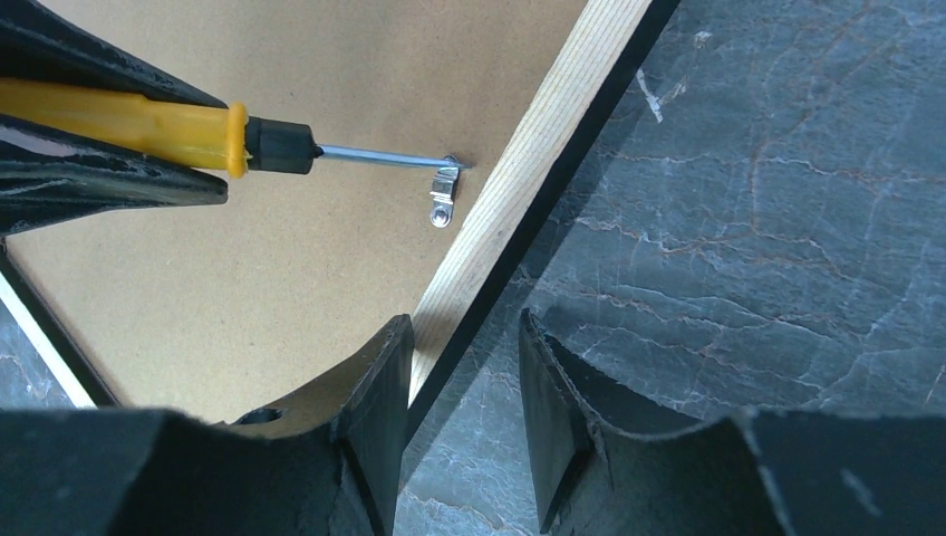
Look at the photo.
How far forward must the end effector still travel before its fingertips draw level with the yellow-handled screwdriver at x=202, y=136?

0.017 m

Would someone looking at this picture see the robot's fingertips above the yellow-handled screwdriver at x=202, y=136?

no

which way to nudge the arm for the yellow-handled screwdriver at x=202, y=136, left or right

left

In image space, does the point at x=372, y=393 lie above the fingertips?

no

